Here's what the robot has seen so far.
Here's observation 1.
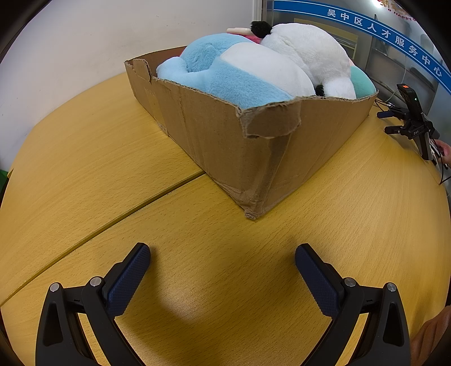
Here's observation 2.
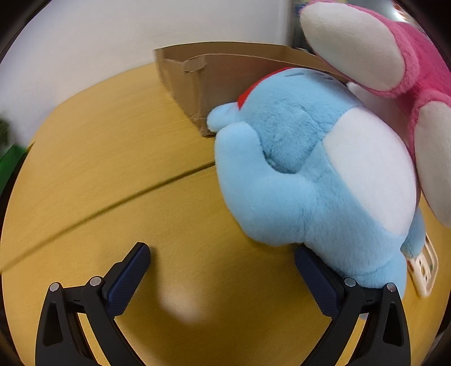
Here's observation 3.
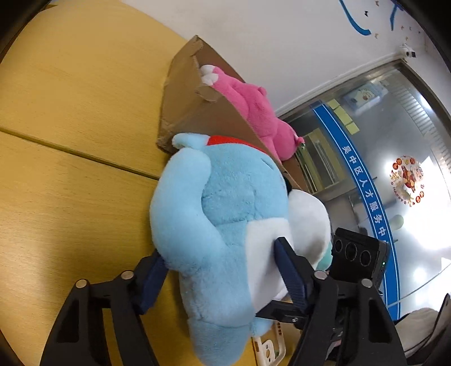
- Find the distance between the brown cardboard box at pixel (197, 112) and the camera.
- roughly 15.4cm
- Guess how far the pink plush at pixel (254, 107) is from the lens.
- roughly 36.2cm
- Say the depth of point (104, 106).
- roughly 13.3cm
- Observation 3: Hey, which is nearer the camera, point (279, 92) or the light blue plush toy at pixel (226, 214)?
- the light blue plush toy at pixel (226, 214)
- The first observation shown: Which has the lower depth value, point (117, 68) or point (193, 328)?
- point (193, 328)
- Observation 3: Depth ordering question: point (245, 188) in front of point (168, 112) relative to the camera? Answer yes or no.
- yes
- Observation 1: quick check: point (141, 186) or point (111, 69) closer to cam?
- point (141, 186)
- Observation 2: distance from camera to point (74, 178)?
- roughly 14.1cm
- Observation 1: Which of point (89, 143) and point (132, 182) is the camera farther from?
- point (89, 143)
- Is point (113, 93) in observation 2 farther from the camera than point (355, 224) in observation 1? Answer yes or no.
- yes
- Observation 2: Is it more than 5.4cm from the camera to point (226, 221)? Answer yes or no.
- yes
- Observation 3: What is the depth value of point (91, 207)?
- roughly 9.9cm
